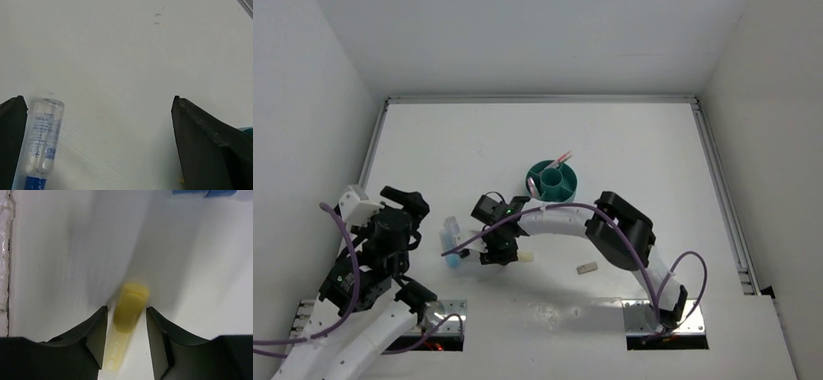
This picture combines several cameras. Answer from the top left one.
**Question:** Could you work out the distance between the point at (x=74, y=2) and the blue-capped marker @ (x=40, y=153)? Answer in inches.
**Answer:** 8.6 inches.

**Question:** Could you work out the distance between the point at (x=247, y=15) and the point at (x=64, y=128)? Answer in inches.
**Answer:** 20.3 inches.

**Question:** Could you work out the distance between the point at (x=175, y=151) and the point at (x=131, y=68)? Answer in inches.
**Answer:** 5.8 inches.

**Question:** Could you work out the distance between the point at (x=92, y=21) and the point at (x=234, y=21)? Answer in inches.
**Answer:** 14.0 inches.

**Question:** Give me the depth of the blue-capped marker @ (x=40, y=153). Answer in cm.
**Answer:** 36.6 centimetres.

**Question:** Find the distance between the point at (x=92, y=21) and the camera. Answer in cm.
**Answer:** 45.3 centimetres.

